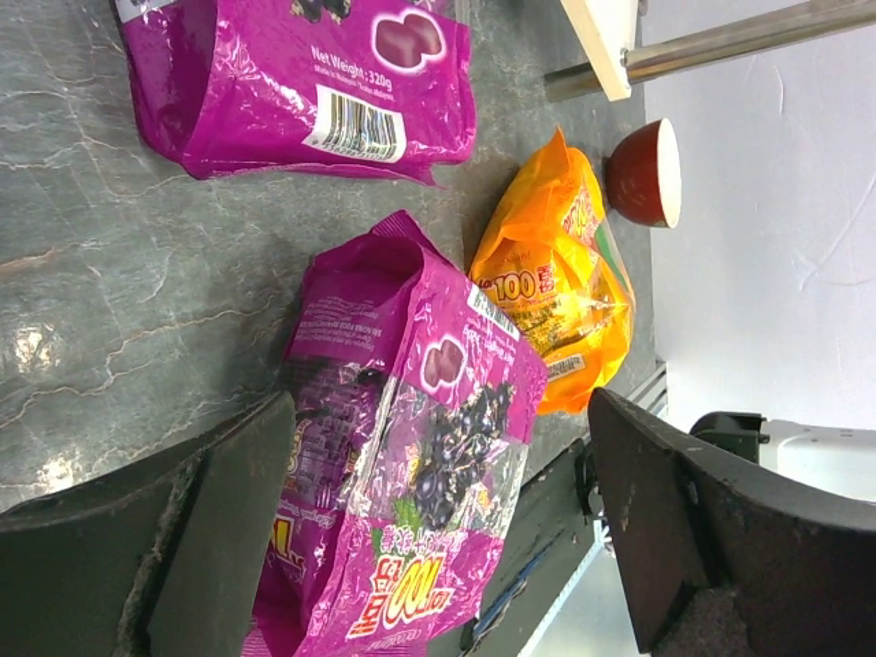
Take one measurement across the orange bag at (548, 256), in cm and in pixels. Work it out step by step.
Real size ≈ 14.9 cm
Endpoints: (512, 184), (610, 378)
Size in pixels = sqrt((610 - 512)^2 + (378 - 184)^2) = 217 px
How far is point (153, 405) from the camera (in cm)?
18.0
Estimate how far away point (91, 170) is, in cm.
16.4
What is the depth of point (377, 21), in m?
0.205
